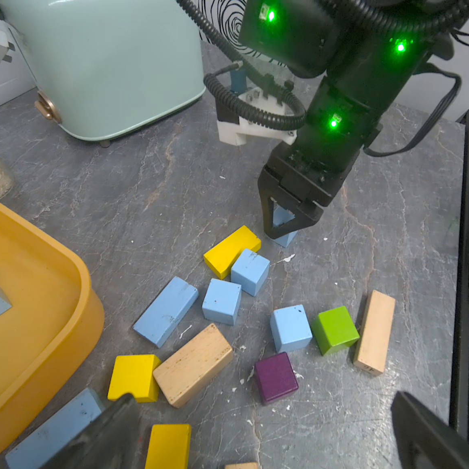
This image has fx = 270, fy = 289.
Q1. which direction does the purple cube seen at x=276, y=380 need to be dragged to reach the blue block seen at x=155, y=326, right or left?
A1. left

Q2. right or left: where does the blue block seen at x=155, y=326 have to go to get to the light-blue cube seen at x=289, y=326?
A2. right

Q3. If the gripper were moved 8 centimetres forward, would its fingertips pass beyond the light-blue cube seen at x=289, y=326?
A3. no

